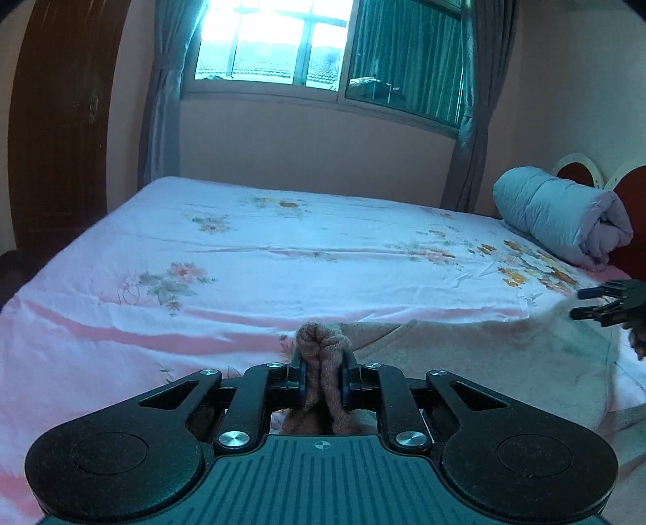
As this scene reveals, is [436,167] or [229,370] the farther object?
[436,167]

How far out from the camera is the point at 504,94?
4.705 ft

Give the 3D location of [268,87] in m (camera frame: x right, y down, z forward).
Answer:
(-0.274, -0.953, 1.252)

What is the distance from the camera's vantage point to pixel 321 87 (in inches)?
54.90

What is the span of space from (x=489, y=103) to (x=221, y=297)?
188.3 cm

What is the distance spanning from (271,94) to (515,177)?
3.988ft

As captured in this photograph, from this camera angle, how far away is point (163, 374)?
229 mm

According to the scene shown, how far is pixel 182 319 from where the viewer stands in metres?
0.301

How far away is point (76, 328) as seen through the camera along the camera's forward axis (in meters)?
0.235

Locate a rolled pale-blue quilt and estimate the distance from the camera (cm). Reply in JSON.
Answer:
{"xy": [561, 213], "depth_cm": 83.0}

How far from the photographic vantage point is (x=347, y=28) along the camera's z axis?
1.221 metres

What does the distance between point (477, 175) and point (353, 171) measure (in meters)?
0.772

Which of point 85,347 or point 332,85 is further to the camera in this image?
point 332,85

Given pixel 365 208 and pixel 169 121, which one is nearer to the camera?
pixel 365 208

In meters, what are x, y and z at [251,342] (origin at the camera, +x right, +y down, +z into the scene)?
(-0.073, 0.062, 0.293)

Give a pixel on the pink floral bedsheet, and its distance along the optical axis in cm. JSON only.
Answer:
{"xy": [242, 258], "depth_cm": 46.6}

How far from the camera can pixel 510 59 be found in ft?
4.293

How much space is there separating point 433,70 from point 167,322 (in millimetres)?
2035

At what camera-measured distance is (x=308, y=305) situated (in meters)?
0.373
